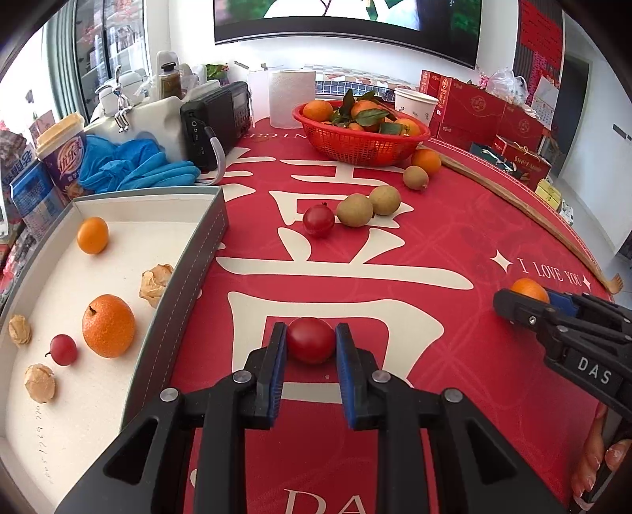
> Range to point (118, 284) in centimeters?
14.3
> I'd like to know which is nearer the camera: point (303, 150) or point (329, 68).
point (303, 150)
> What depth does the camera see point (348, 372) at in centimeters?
8.1
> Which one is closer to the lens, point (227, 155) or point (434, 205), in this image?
point (434, 205)
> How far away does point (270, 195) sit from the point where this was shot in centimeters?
21.5
